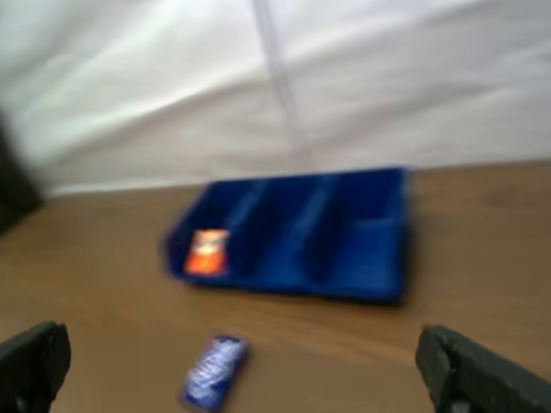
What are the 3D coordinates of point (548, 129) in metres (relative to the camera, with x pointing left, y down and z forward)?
(-0.344, -0.098, 0.502)

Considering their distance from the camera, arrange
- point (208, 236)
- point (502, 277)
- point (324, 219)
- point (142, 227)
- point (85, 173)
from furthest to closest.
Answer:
point (85, 173) > point (142, 227) > point (208, 236) > point (324, 219) > point (502, 277)

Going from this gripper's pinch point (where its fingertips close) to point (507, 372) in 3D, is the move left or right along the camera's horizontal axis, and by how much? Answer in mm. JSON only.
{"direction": "right", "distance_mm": 52}

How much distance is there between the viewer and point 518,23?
44.7cm

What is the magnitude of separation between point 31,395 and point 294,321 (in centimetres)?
35.7

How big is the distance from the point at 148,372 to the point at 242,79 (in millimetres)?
446

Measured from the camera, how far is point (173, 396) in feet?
1.25

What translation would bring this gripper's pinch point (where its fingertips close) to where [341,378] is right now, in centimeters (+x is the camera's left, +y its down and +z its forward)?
(-6.7, 12.7, 25.0)

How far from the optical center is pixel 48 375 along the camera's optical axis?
85mm

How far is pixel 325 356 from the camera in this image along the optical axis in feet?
1.22

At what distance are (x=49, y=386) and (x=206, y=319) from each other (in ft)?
1.28

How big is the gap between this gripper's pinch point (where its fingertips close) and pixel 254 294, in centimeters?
38.1

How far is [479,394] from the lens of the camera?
8.0 centimetres

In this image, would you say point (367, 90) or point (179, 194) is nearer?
point (367, 90)

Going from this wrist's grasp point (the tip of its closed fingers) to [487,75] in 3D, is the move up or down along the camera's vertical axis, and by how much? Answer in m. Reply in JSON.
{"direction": "up", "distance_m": 0.195}

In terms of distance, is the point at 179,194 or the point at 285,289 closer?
the point at 285,289

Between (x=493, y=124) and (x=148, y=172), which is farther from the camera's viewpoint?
(x=148, y=172)

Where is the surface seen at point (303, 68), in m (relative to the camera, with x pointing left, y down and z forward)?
(-0.040, -0.204, 0.560)

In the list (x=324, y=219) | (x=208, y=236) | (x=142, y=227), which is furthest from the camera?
(x=142, y=227)

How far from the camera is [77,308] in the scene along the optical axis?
0.56 metres

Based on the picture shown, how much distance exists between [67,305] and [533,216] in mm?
651

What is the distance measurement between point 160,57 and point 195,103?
9.7 cm

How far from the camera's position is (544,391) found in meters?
0.07

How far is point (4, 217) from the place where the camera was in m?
0.96

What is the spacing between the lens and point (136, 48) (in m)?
0.65

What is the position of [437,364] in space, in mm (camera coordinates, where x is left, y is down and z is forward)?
(-40, 39, 95)

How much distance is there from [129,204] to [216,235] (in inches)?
15.80
